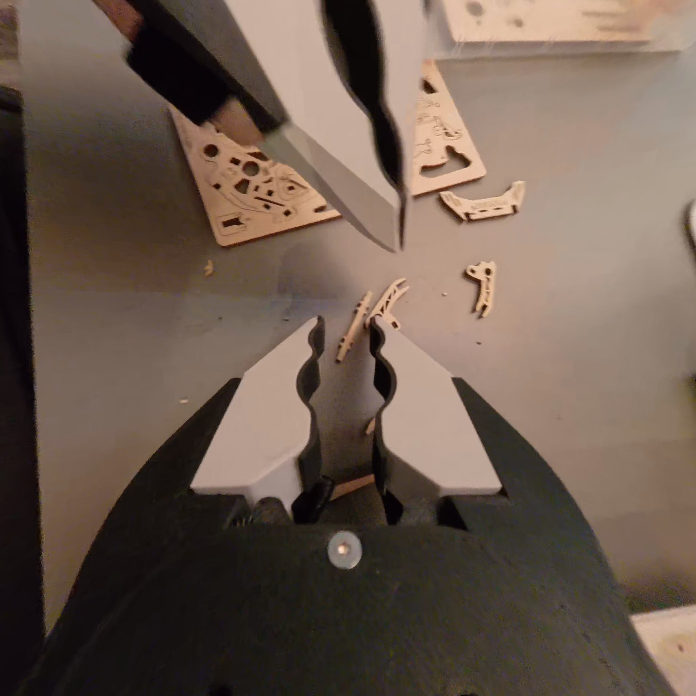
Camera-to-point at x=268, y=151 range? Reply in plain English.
It's about 4.3 inches away.

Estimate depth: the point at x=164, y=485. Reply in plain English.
Roughly 2.5 inches from the viewpoint.

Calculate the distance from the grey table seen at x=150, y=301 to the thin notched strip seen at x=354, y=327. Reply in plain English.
4.1 inches or so.

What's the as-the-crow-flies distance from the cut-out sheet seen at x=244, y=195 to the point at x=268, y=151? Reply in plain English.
Just about 2.3 inches.

